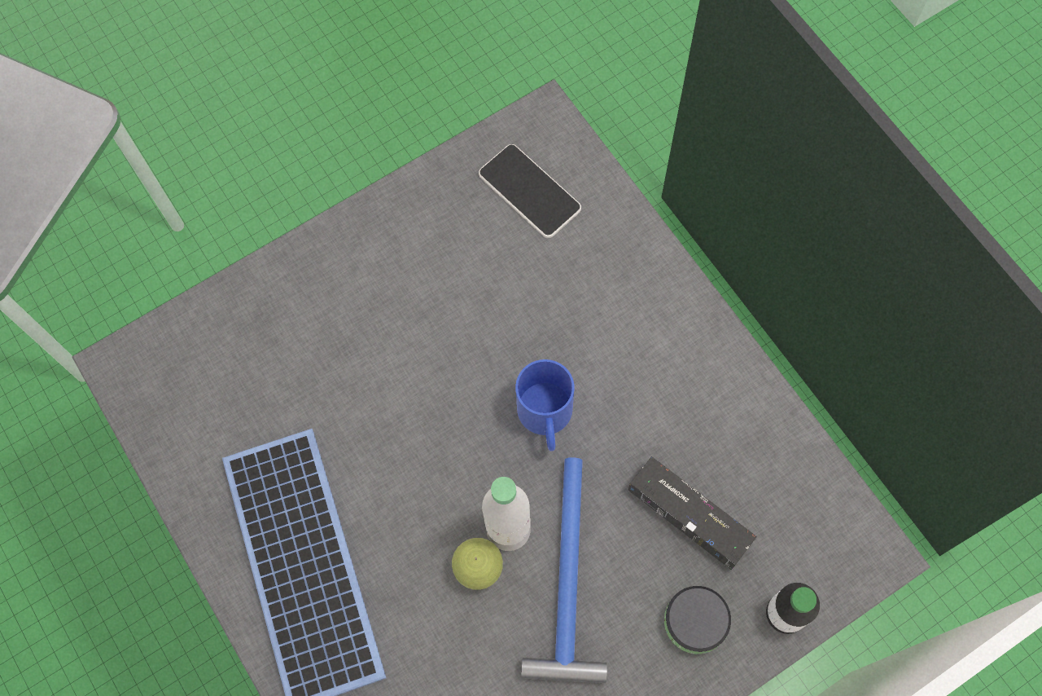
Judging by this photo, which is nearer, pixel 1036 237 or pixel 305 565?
pixel 305 565

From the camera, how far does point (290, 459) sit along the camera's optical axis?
1.703 meters

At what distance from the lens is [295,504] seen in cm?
168.1

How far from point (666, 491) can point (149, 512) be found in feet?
4.059

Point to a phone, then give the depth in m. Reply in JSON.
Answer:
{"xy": [530, 191], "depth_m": 1.850}

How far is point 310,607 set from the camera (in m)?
1.632

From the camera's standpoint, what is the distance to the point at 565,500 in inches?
65.78

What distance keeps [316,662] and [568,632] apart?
333 millimetres

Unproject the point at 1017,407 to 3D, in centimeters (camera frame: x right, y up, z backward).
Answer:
(73.9, -8.9, -182.7)

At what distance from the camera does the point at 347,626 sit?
162.3 cm

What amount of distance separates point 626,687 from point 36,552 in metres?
1.369

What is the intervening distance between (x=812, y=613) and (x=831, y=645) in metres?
0.864

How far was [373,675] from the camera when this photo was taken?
5.260 feet

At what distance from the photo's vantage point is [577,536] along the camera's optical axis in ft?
5.430

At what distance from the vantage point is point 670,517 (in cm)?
165.7

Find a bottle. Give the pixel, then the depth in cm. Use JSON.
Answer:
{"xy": [506, 514], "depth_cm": 151.4}

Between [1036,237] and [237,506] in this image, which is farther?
[1036,237]

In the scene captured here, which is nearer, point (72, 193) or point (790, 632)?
point (790, 632)

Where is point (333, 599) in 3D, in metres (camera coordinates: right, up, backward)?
(-0.250, -0.334, -1.635)
